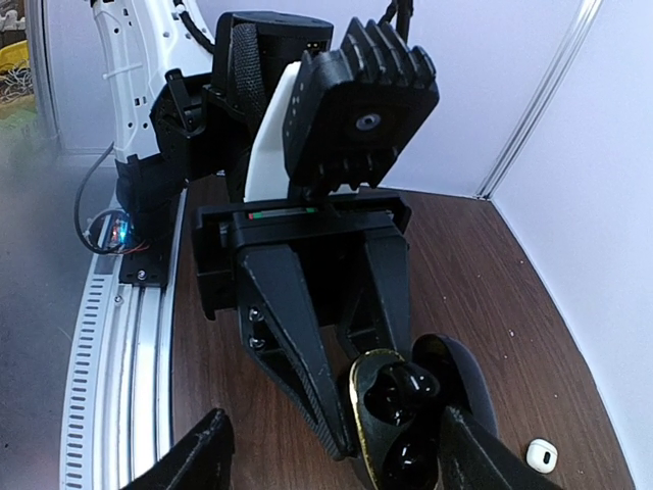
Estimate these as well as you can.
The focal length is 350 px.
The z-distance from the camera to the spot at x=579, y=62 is 0.559 metres.
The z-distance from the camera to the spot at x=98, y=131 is 0.530 metres.
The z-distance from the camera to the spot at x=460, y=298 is 0.555 metres.
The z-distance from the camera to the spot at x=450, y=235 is 0.669 metres.
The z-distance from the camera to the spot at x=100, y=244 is 0.432 metres.
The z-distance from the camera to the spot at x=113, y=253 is 0.416 metres.
